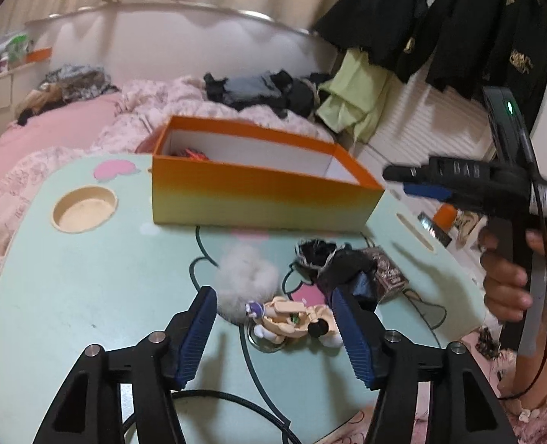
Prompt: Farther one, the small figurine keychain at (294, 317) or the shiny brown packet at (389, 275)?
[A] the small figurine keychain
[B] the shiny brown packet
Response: B

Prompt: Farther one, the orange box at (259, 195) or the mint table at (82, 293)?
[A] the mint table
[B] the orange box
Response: B

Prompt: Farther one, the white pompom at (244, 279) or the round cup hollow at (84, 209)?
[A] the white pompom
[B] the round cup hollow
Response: B

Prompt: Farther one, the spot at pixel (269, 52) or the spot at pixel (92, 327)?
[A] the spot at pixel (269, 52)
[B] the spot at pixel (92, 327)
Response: A

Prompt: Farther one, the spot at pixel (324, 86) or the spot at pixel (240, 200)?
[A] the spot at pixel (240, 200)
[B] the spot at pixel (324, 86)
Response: B

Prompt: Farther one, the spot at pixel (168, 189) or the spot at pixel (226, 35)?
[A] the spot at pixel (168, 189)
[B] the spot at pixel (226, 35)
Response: B

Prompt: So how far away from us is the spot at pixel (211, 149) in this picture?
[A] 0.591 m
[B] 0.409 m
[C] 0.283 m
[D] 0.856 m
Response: C

